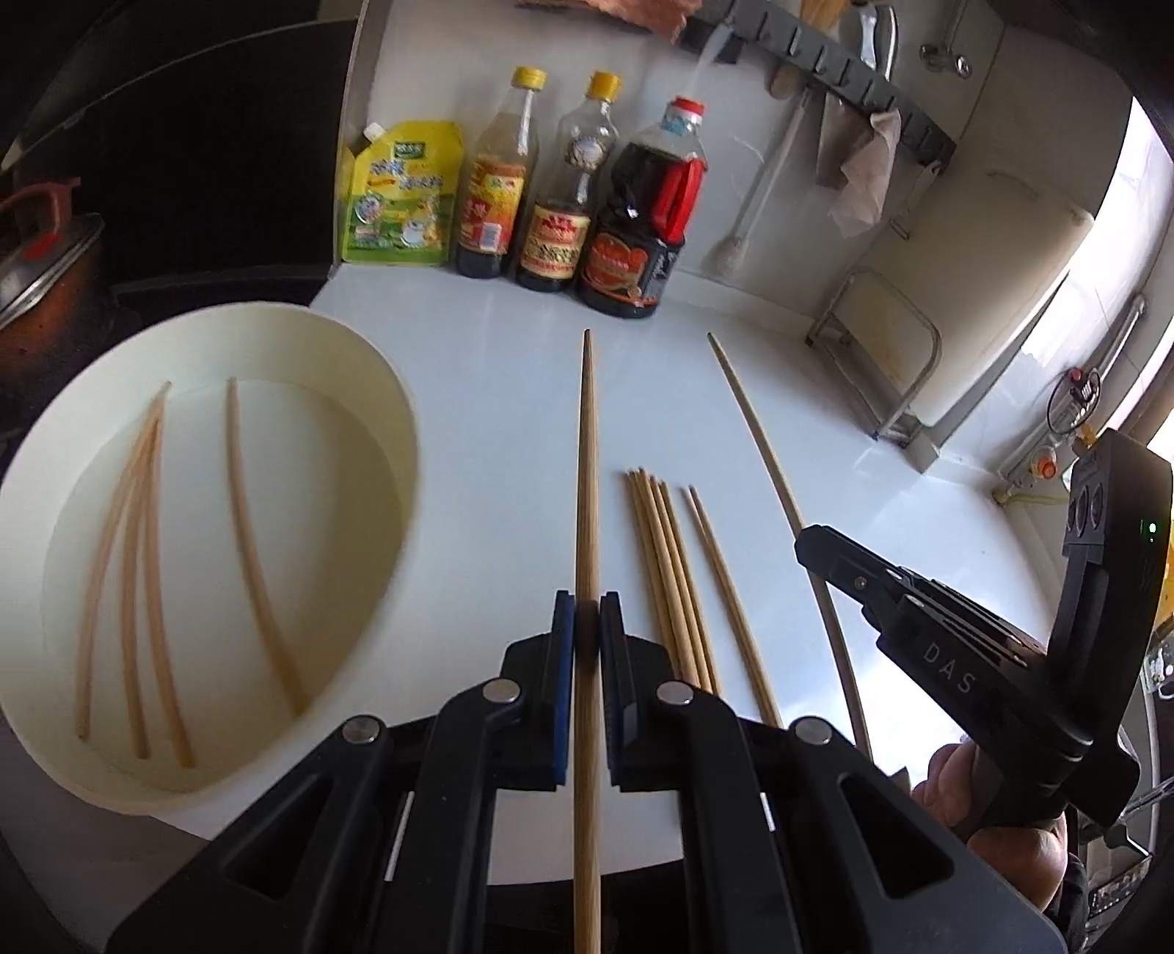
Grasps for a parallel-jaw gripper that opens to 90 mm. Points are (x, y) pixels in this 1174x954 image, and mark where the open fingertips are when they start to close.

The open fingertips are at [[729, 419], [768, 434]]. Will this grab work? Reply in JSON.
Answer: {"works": true}

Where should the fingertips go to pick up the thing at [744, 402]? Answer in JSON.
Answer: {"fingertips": [[723, 418], [769, 429]]}

